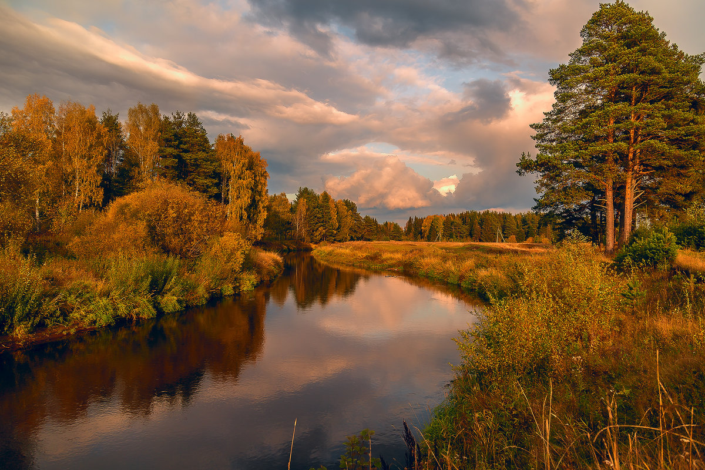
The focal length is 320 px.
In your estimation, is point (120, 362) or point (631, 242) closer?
point (120, 362)

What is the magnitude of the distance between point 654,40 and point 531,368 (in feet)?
89.1

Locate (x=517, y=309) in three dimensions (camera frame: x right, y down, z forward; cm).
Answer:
(441, 200, 855)

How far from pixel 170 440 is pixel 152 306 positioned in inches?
427

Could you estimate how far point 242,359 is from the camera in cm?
1185

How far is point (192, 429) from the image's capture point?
7547 millimetres

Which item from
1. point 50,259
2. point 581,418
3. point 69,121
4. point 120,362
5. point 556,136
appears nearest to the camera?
point 581,418

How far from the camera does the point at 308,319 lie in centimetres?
1769

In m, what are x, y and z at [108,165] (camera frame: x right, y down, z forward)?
(-30.14, -8.59, 39.56)

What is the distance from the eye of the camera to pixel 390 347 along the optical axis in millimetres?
13297

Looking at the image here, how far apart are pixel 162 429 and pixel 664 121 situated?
3060 cm

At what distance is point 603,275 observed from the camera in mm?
10398

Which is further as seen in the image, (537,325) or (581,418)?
(537,325)

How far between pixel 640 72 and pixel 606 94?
2242mm

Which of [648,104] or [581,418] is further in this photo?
[648,104]

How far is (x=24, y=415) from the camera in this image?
773cm

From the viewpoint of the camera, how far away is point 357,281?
32.2 metres

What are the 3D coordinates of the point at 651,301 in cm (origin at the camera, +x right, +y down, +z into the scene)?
(953, 213, 1022)

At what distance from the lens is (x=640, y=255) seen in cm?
1362

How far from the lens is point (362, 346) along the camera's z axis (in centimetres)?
1350

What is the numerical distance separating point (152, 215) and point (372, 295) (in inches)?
616

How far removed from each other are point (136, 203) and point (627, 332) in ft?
78.1

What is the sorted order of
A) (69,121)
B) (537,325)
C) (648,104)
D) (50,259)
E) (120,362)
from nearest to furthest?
(537,325), (120,362), (50,259), (648,104), (69,121)
